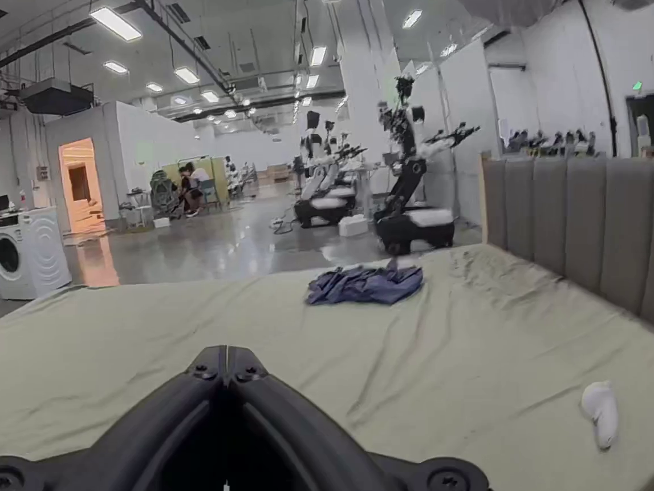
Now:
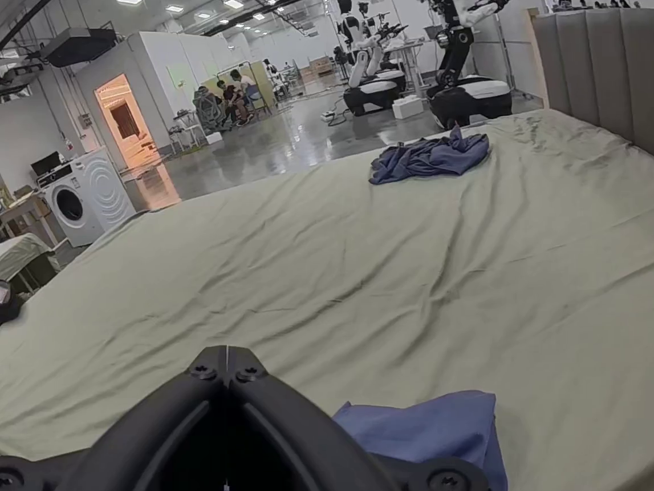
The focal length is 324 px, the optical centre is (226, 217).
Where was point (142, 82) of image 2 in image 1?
[106, 150]
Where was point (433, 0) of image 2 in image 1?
[395, 130]
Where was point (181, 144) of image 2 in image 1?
[128, 221]
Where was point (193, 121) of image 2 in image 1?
[145, 201]
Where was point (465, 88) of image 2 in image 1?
[411, 216]
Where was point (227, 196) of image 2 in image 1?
[166, 291]
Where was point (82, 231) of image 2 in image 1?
[14, 285]
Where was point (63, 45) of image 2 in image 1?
[42, 93]
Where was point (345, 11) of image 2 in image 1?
[312, 127]
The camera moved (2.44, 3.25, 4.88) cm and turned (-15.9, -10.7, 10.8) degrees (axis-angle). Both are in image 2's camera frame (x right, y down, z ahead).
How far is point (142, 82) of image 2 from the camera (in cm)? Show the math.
In image 1: (106, 150)
Lens distortion: too large to triangulate
Depth by eye ≈ 708.5 cm
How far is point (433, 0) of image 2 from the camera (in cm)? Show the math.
In image 1: (395, 130)
Lens distortion: too large to triangulate
Depth by eye ≈ 184.7 cm
